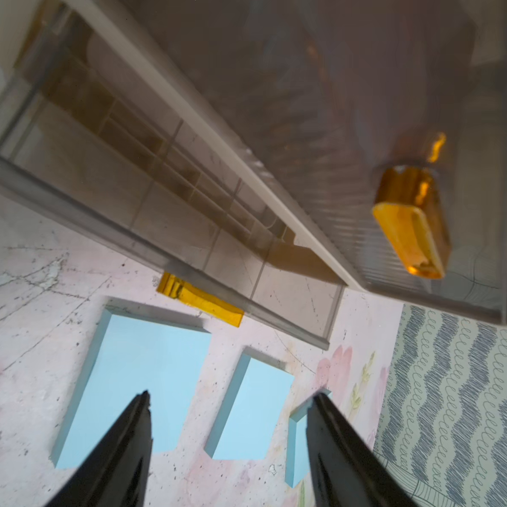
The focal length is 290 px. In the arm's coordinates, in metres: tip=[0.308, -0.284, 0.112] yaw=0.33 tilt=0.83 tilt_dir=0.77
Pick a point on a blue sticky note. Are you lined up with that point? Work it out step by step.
Blue sticky note: pixel (143, 354)
Spot straight below the gripper: (118, 330)
Gap right in the picture ≈ 0.014 m
Gap up in the picture ≈ -0.018 m
Picture right, in the arm's axes = (cos(yaw), sin(yaw)) = (cos(0.33), sin(0.33)) = (0.946, 0.324)
Picture up, in the arm's axes = (-sin(yaw), cos(yaw)) = (-0.324, 0.946)
Move = gap right × picture right + gap up × picture up = 0.014 × (0.946, 0.324) + (-0.018) × (-0.324, 0.946) = (0.019, -0.012) m
Target = tip + move = (0.308, -0.284) + (0.019, -0.012) = (0.327, -0.296) m
Distance to move = √(0.019² + (-0.012)²) = 0.022 m
Lined up (within 0.02 m)? 0.022 ≥ 0.02, so no
